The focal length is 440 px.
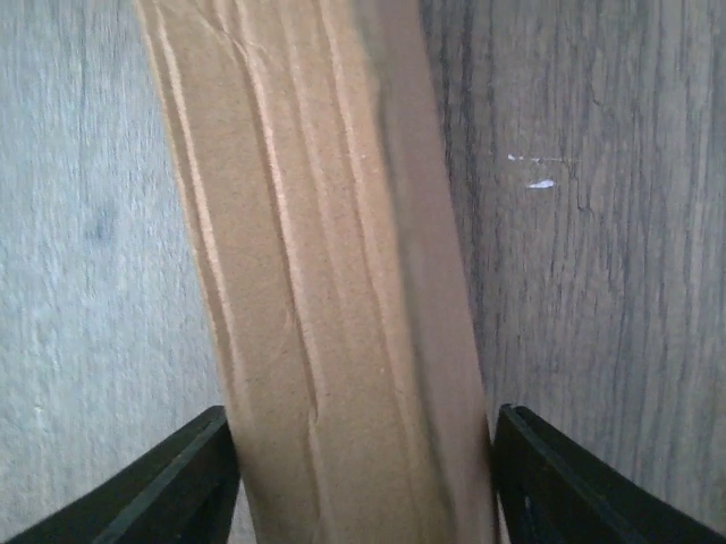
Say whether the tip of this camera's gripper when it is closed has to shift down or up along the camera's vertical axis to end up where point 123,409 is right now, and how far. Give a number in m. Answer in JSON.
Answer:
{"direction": "down", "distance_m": 0.019}

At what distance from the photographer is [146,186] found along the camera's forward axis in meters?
0.165

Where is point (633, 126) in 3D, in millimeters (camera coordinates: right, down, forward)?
(117, -63, 189)

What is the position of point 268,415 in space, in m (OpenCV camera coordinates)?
(-0.016, 0.026, 0.079)

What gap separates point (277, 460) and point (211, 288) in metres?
0.033

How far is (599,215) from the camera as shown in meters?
0.189

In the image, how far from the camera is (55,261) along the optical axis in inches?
6.40

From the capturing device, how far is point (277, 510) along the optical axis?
8.0 centimetres

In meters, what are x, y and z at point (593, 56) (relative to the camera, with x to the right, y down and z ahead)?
(0.098, -0.091, 0.184)

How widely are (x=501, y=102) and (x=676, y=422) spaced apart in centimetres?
16.5

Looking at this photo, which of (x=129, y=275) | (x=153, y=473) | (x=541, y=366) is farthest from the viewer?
(x=541, y=366)

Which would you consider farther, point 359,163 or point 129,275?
point 129,275

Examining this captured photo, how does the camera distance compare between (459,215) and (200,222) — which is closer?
(200,222)

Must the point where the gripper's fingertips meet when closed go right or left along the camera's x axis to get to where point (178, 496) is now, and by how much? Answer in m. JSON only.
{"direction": "left", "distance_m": 0.030}

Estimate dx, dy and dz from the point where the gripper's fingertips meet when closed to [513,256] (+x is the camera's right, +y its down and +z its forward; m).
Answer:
(0.062, -0.041, 0.090)

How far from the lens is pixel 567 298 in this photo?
0.624 ft

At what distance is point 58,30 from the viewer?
15.7 centimetres

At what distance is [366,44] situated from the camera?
0.240 feet

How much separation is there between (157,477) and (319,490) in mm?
28

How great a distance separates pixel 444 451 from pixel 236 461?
0.041 metres

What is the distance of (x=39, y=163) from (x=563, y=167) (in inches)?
8.05

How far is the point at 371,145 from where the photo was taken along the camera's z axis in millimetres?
73

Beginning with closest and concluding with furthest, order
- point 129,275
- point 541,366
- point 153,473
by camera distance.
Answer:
point 153,473 → point 129,275 → point 541,366

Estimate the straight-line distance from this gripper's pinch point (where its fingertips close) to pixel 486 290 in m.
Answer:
0.107

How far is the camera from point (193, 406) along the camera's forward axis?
0.567 feet

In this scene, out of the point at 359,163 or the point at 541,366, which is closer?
the point at 359,163

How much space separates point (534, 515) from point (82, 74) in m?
0.194
